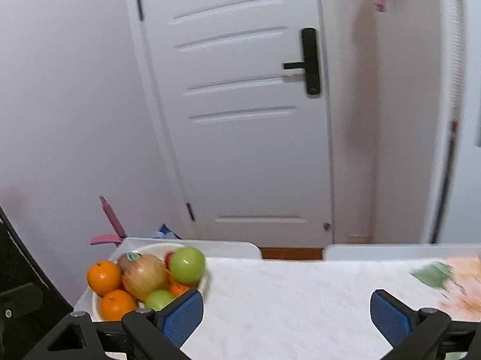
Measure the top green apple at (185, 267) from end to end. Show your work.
Actual size ~ 5.6 cm
Endpoints: (180, 283), (193, 247)
Size in pixels = sqrt((193 - 180)**2 + (283 - 247)**2) = 38 px
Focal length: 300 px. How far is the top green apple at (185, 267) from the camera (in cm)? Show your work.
Depth = focal length * actual size / size in pixels = 300 * 5.6 / 38 = 44.2 cm
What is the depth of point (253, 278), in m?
0.469
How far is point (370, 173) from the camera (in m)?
1.306
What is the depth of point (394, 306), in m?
0.109
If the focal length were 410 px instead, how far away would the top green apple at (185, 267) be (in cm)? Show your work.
Depth = focal length * actual size / size in pixels = 410 * 5.6 / 38 = 60.4 cm
